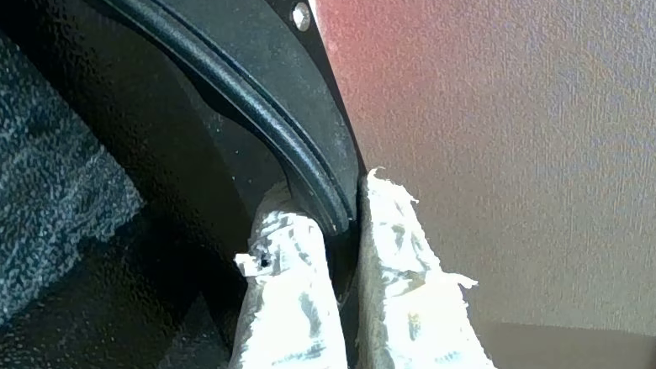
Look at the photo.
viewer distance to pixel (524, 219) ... 39.8 centimetres
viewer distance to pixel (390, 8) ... 35.8 centimetres
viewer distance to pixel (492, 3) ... 33.0 centimetres
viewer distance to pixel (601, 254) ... 38.6 centimetres
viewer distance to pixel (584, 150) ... 35.3 centimetres
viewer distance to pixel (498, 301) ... 45.0 centimetres
